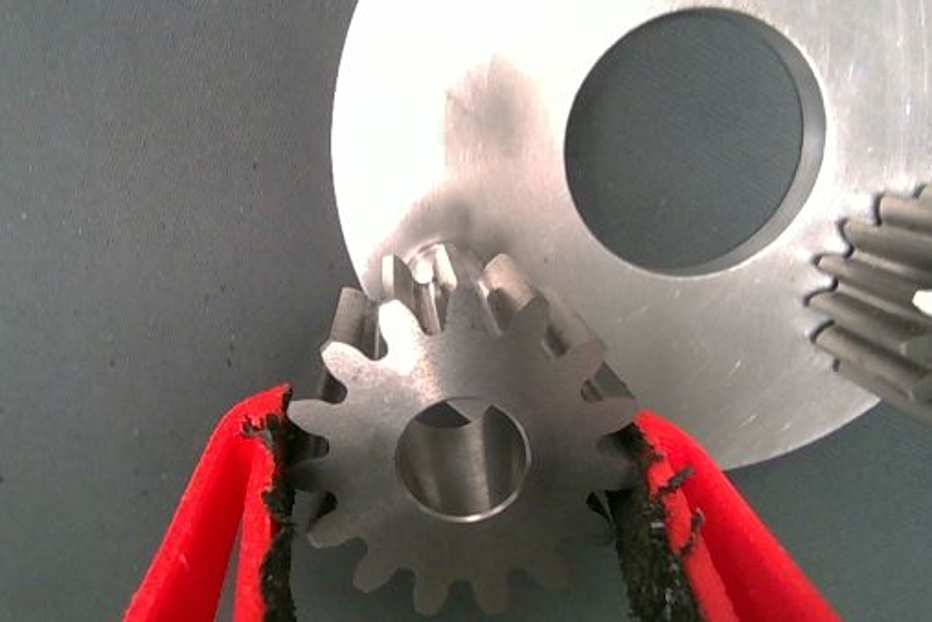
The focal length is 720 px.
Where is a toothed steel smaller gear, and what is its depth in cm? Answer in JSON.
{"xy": [467, 335], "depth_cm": 8.1}
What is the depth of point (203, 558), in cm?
7.0
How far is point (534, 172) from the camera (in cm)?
13.7
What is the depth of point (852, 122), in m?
0.14
